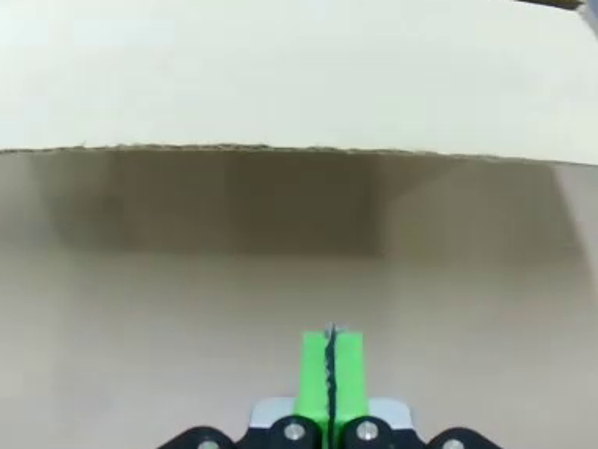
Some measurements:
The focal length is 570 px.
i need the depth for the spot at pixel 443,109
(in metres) About 0.200 m
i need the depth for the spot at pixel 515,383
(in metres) About 0.257 m
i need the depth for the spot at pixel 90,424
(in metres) About 0.230 m
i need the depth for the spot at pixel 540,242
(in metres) About 0.309 m
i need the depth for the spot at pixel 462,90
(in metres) About 0.209 m
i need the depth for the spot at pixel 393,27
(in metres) About 0.236 m
